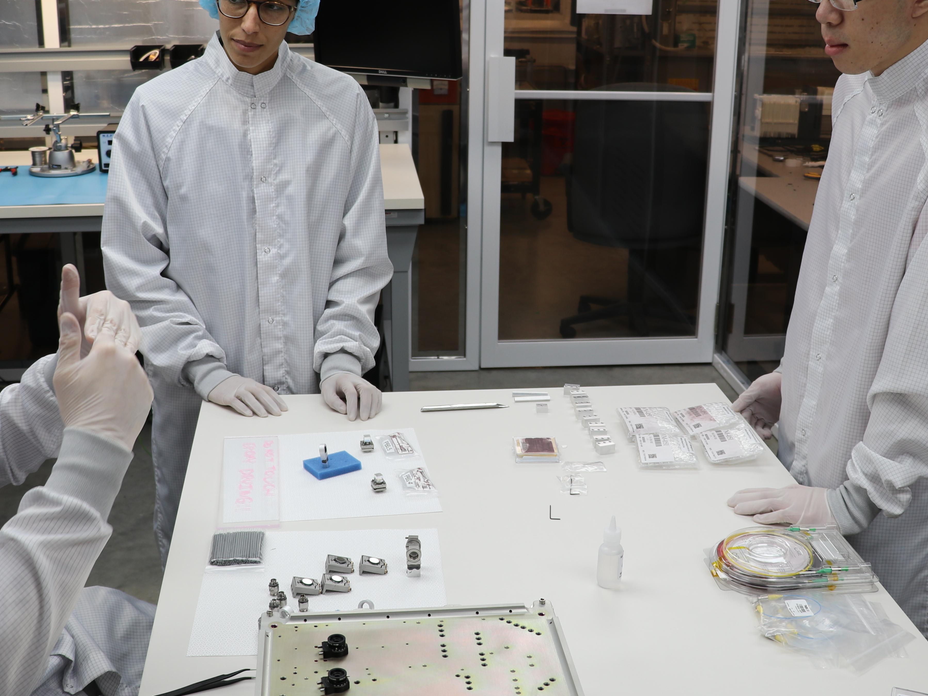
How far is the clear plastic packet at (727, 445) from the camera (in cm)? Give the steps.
Edges: (703, 452), (760, 438)
Actual size ≈ 10.0 cm
Size in the image = √((760 - 703)² + (452 - 438)²) = 59 px
Focal length ≈ 1080 px
Depth = focal length × actual size / size in the image = 1080 × 10.0 / 59 = 183.1 cm
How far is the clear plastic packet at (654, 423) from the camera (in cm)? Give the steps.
Edges: (619, 408), (682, 433)
Actual size ≈ 12.3 cm
Size in the image = √((682 - 619)² + (433 - 408)²) = 68 px
Depth = focal length × actual size / size in the image = 1080 × 12.3 / 68 = 195.4 cm
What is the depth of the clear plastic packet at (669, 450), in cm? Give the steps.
Edges: (638, 452), (693, 449)
Actual size ≈ 9.4 cm
Size in the image = √((693 - 638)² + (452 - 449)²) = 55 px
Depth = focal length × actual size / size in the image = 1080 × 9.4 / 55 = 184.6 cm
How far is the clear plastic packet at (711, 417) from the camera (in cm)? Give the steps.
Edges: (675, 411), (740, 419)
Actual size ≈ 11.9 cm
Size in the image = √((740 - 675)² + (419 - 411)²) = 65 px
Depth = focal length × actual size / size in the image = 1080 × 11.9 / 65 = 197.7 cm
